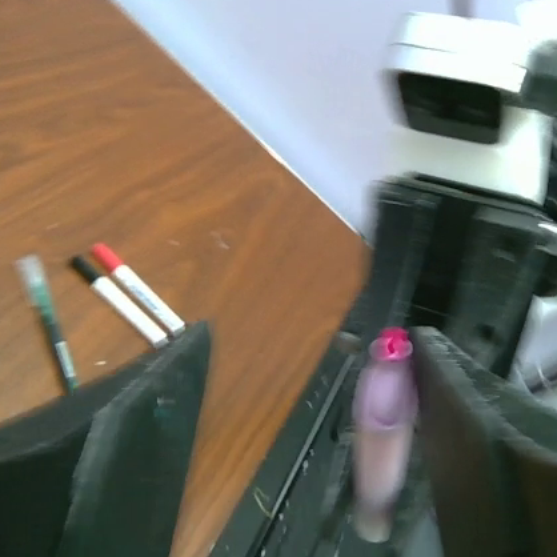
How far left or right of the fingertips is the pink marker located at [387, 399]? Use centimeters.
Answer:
Looks like 2.1cm right.
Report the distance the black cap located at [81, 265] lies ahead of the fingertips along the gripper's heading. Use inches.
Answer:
8.5in or so.
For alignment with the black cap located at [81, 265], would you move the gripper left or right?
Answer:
Easy: left.
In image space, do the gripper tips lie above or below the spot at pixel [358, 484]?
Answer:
The gripper tips appear above the spot at pixel [358, 484] in the photo.
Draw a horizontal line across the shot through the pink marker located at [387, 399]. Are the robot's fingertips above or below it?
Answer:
In the shot, the robot's fingertips are above the pink marker located at [387, 399].
